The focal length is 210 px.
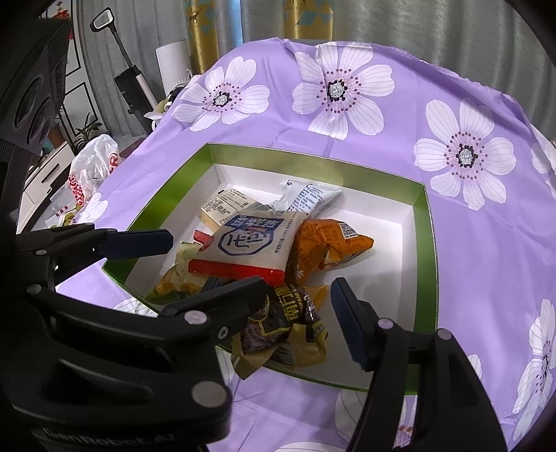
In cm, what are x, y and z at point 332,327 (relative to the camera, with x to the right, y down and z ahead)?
(4.8, 9.1, 17.5)

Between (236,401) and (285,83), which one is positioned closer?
(236,401)

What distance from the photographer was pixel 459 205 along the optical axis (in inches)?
10.15

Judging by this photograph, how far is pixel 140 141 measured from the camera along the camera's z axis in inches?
49.97

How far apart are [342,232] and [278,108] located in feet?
1.28

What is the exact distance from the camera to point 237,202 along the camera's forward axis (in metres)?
0.24

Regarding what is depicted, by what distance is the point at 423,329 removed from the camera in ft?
0.38

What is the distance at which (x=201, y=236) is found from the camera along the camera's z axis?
0.22m

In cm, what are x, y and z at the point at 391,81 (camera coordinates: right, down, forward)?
(21.9, -28.4, 30.0)

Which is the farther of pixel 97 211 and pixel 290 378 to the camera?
pixel 97 211

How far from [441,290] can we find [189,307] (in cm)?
24.8

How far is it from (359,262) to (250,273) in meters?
0.13

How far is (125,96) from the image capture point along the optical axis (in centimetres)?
79.1

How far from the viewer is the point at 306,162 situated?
0.23m

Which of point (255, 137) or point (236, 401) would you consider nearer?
point (236, 401)

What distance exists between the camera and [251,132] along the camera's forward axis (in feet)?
1.27

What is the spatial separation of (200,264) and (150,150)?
0.39 metres

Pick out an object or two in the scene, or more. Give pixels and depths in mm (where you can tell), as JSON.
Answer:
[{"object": "orange packet", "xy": [330, 243], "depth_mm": 174}, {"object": "dark purple packet", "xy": [288, 327], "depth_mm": 106}, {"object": "vacuum cleaner", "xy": [132, 83], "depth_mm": 767}, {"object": "green-rimmed white box", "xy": [426, 243], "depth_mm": 158}, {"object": "white plastic bag", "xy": [90, 167]}, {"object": "small white sachet", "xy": [309, 196], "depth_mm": 216}]
